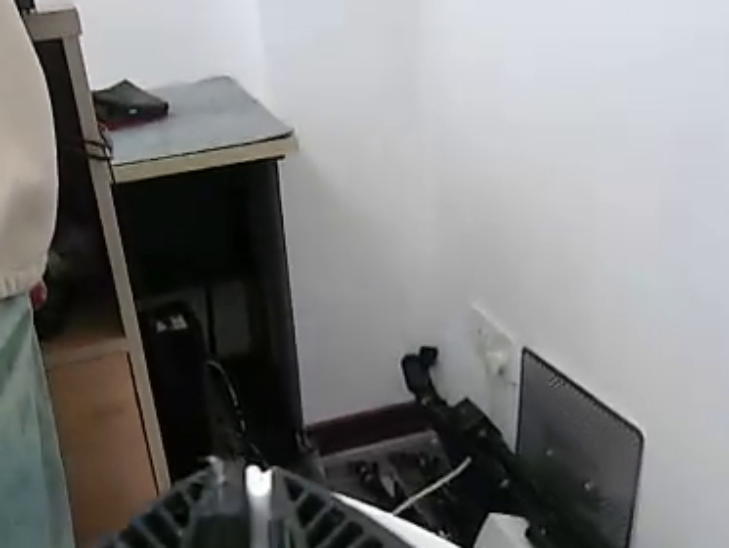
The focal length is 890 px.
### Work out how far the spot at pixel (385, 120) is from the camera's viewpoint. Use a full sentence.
The camera sees the spot at pixel (385, 120) at a depth of 1.69 meters.

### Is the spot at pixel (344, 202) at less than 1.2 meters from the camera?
no

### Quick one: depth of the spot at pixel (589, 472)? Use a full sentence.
In camera coordinates, the spot at pixel (589, 472) has a depth of 1.36 meters.

